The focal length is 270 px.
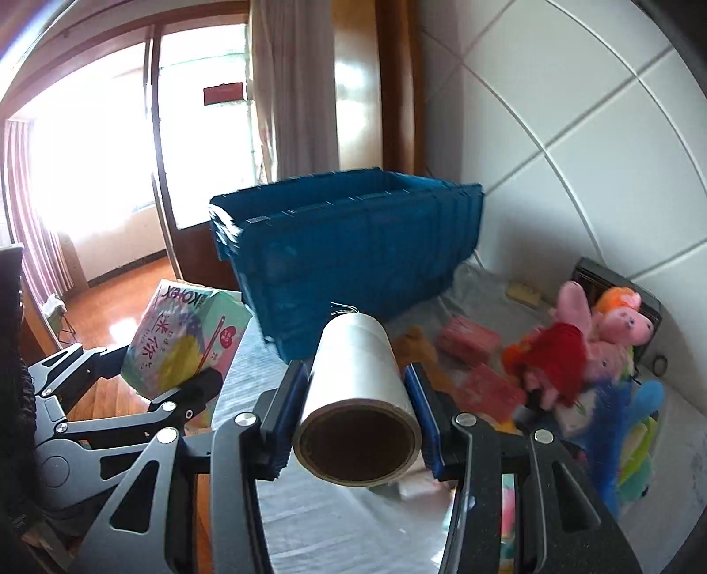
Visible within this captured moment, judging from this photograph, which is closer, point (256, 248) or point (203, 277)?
point (256, 248)

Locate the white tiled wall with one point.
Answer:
(575, 133)

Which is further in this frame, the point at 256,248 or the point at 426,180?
the point at 426,180

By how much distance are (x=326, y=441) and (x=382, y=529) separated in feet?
0.98

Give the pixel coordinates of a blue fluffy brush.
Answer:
(614, 424)

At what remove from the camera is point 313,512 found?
0.28 metres

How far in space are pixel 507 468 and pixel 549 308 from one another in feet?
2.59

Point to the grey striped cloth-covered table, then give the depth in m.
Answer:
(309, 508), 0.289 m

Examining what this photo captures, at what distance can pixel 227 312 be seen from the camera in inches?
6.15

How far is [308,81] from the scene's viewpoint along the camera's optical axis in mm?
1324

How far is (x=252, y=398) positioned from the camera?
1.510 ft

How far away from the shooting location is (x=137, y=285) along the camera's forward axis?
100.73 inches

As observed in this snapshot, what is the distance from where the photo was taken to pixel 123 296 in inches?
93.52

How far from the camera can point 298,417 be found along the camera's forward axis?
0.09 meters

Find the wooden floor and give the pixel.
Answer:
(106, 309)

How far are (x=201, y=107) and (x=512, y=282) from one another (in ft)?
6.35

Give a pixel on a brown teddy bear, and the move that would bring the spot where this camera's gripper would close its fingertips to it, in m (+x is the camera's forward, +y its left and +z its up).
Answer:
(416,345), offset (0.294, -0.100, -0.038)

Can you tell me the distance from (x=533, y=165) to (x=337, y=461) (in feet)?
2.81

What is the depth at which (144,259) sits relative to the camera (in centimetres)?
312.9

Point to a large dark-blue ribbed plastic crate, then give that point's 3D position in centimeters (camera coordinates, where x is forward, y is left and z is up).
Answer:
(354, 252), at (42.4, -0.2, 7.3)

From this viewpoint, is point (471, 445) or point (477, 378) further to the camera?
point (477, 378)

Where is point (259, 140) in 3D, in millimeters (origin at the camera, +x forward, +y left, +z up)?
(1342, 554, 940)

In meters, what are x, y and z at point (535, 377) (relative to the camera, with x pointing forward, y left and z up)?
(0.306, -0.256, -0.111)
